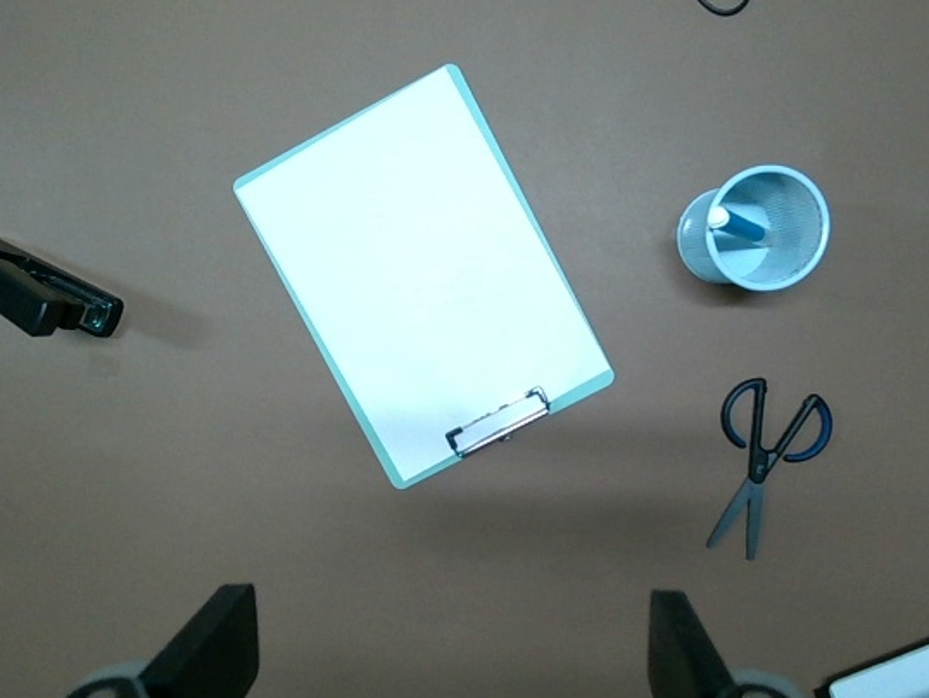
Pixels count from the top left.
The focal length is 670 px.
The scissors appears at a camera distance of 58.9 cm.
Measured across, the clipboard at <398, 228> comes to 22.2 cm.
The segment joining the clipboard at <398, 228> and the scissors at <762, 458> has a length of 37.8 cm.
